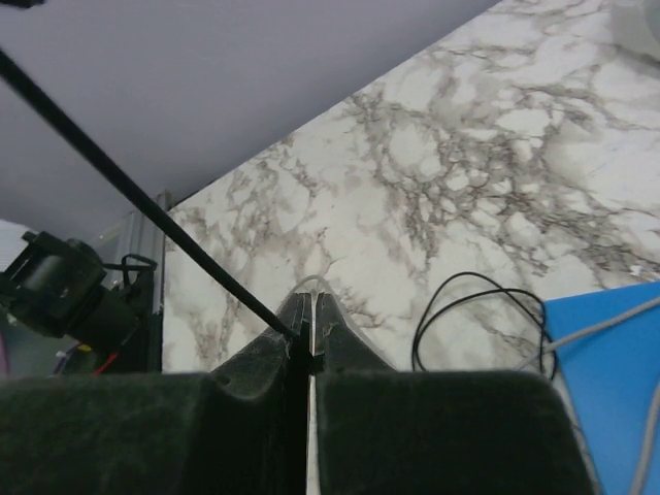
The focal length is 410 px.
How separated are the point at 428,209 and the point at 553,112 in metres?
0.162

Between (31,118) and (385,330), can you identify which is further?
(31,118)

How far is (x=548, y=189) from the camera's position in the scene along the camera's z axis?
1.137ft

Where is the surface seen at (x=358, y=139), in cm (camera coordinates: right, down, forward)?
(3.3, -14.5, 52.9)

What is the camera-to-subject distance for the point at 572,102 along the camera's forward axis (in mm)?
398

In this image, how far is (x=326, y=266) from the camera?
408mm

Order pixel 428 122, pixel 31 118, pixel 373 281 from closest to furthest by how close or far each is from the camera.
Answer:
pixel 373 281 → pixel 428 122 → pixel 31 118

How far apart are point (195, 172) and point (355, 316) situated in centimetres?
46.0

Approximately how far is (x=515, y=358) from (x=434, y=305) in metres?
0.073

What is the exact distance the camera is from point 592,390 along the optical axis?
23.2 centimetres

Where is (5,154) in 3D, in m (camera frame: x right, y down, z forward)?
(-0.484, -0.142, 0.590)

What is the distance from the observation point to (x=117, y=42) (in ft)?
1.779

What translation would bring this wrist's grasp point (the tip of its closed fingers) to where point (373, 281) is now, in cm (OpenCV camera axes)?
(4.3, 0.8, 22.0)

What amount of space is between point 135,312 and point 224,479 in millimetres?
493

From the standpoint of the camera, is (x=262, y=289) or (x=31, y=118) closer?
(x=262, y=289)

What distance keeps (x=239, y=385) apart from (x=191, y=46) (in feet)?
2.030

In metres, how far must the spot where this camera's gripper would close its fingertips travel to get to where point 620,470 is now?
0.184

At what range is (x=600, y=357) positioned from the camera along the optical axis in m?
0.241

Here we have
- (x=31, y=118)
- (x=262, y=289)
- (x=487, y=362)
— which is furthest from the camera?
(x=31, y=118)

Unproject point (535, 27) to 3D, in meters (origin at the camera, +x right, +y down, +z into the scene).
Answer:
(0.260, -0.286, 0.512)

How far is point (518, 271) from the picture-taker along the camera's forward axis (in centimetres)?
31.1

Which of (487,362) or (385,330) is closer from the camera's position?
(487,362)

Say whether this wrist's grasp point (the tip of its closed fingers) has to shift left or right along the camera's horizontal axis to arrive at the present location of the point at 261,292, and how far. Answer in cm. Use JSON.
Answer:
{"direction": "left", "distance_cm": 7.0}

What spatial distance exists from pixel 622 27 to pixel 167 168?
2.060 feet

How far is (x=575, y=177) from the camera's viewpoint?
1.117ft

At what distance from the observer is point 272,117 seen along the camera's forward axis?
0.662m

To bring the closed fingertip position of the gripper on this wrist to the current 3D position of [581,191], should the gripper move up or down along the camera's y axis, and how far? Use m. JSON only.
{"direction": "up", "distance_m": 0.068}
